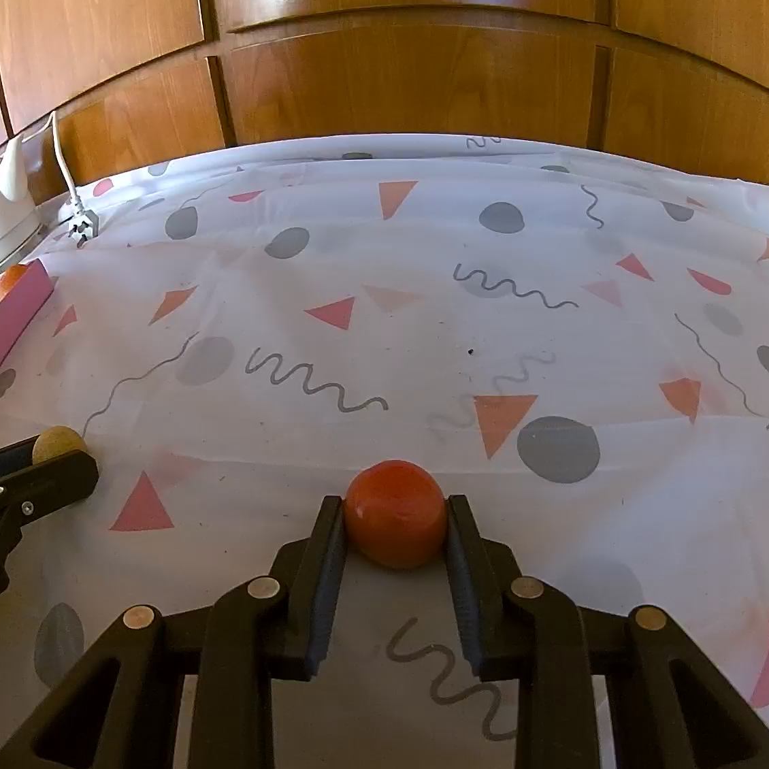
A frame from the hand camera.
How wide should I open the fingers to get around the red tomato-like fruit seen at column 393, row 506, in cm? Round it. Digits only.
3

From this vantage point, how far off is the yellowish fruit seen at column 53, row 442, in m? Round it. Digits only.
0.12

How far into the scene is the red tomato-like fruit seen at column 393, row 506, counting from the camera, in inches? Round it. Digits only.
4

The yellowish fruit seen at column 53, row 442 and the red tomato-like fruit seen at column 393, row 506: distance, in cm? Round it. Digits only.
14

